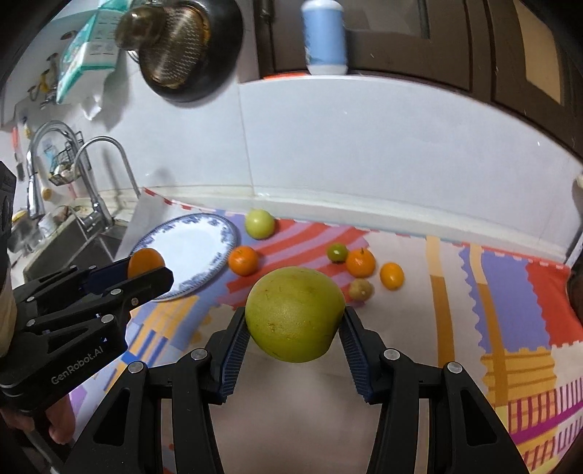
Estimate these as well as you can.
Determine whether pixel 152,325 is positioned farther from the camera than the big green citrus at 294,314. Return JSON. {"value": true}
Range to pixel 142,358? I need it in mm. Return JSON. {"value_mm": 207}
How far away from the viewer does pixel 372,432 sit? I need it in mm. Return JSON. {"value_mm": 146}
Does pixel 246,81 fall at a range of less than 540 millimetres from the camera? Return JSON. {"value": true}
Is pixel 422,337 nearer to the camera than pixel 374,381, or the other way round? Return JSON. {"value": "pixel 374,381"}
